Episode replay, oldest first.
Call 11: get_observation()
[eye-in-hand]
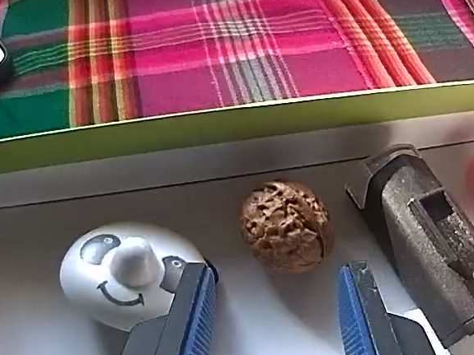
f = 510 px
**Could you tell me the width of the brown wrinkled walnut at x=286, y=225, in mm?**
approx. 26 millimeters

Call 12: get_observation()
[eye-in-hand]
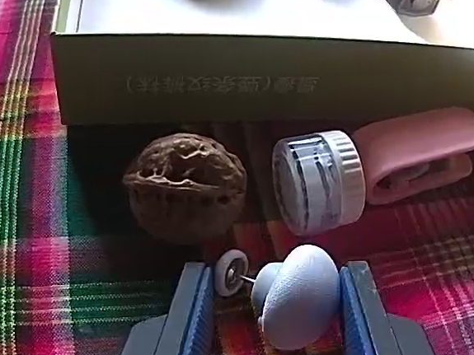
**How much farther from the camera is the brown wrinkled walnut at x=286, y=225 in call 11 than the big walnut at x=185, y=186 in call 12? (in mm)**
23 millimeters

